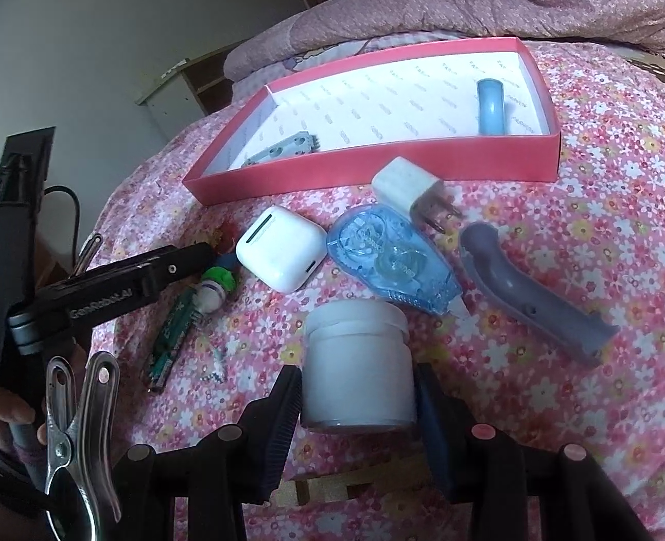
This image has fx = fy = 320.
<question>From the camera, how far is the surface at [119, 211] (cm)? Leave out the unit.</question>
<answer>40.3</answer>
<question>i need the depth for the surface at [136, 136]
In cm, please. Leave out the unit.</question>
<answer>132.0</answer>
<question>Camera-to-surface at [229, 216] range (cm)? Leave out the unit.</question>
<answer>24.1</answer>
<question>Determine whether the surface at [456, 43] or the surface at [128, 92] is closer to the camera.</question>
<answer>surface at [456, 43]</answer>
